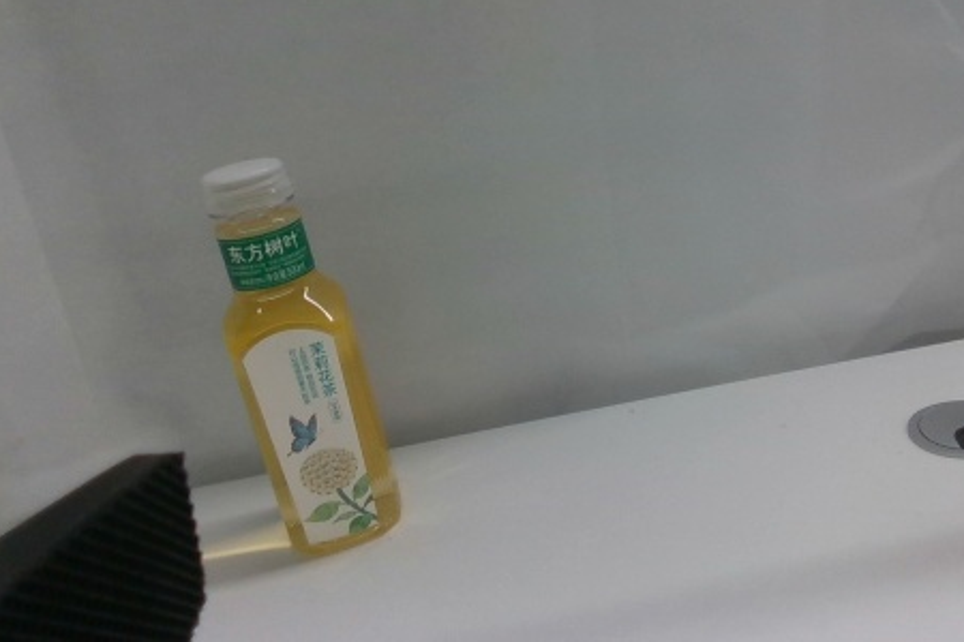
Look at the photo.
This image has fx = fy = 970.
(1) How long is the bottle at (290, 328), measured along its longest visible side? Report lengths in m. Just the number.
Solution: 0.213
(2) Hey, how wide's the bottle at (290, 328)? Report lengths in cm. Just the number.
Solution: 6.0
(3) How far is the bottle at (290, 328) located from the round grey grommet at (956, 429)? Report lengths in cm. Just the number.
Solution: 36.0
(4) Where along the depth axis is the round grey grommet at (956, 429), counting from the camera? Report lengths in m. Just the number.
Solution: 0.533
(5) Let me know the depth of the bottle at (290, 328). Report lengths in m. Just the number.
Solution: 0.484
